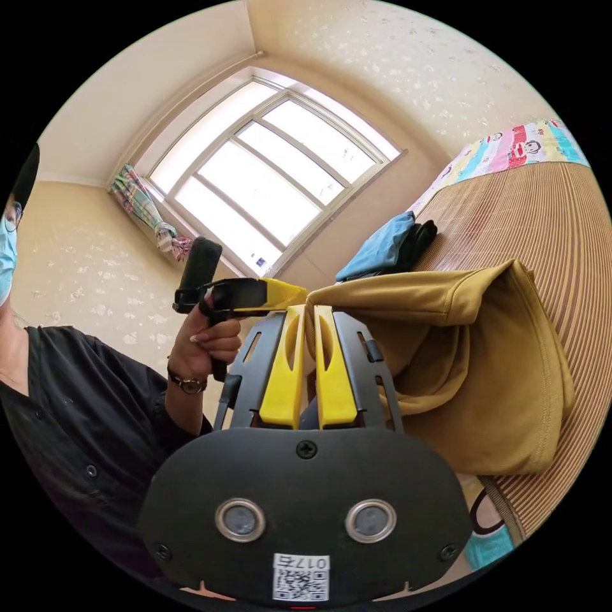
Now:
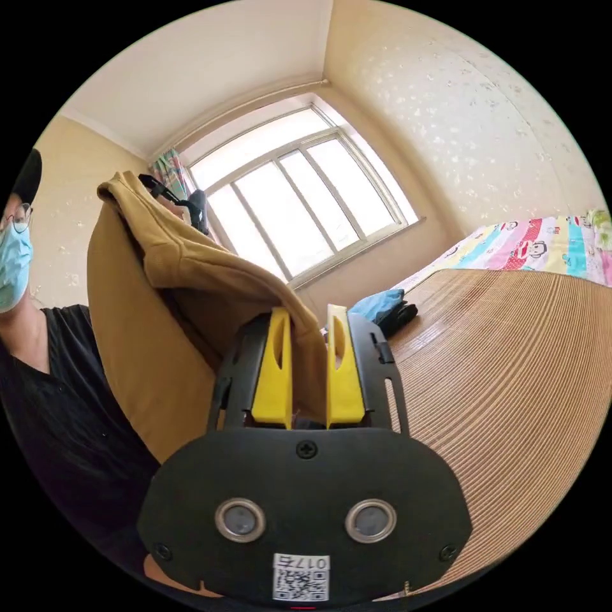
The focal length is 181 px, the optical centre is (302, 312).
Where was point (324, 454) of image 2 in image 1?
on the gripper
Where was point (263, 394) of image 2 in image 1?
moved
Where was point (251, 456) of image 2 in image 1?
on the gripper
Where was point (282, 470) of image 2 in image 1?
on the gripper
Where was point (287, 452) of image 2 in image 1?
on the gripper
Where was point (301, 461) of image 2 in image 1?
on the gripper
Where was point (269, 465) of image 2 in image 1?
on the gripper
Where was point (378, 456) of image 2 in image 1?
on the gripper
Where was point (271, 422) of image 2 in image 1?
on the gripper
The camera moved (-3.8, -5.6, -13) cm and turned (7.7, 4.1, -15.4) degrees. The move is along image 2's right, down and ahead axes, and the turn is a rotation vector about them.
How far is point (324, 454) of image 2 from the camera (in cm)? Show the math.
In image 1: it moves with the camera, so can't triangulate
Depth ~ 4.3 cm
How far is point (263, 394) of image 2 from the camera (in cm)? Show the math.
In image 1: it moved, so can't triangulate
Depth ~ 6.8 cm
